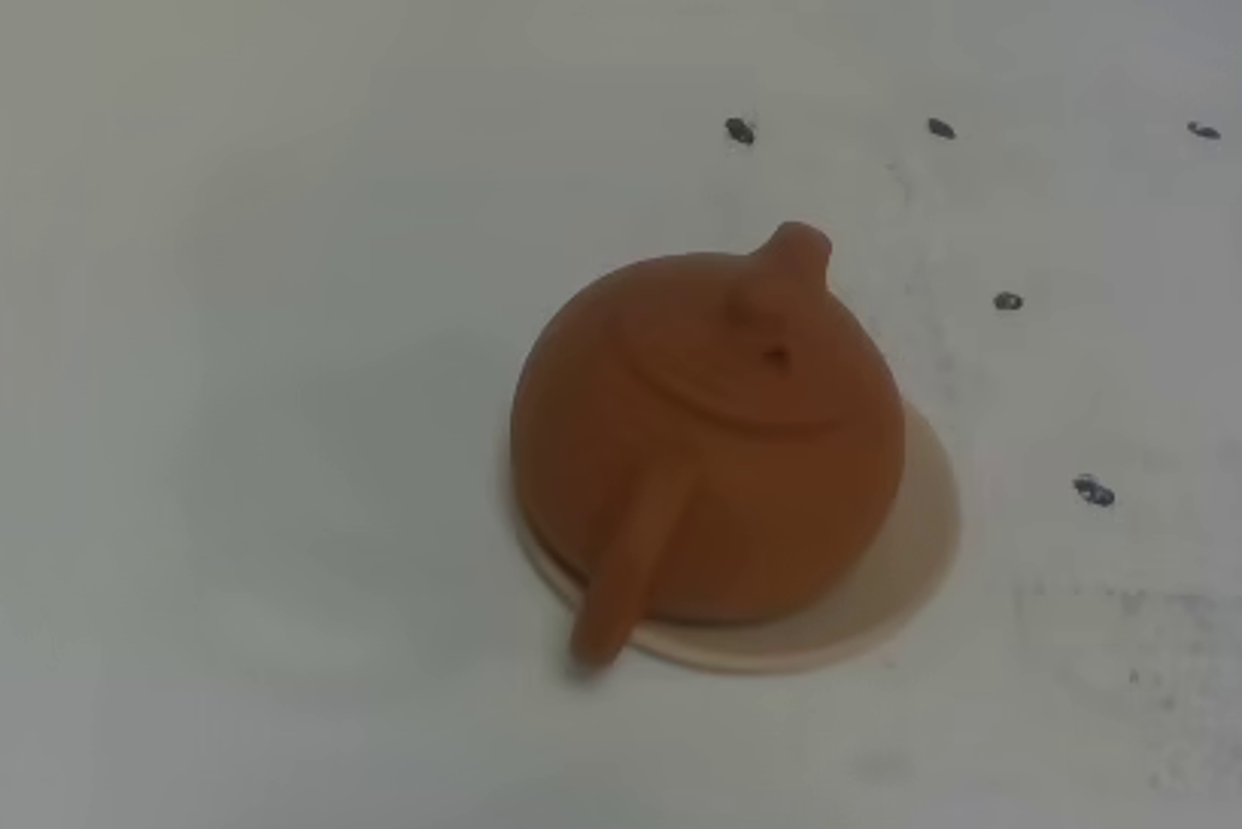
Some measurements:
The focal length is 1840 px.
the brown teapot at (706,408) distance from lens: 38.3 cm
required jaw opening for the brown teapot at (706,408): 8.6 cm
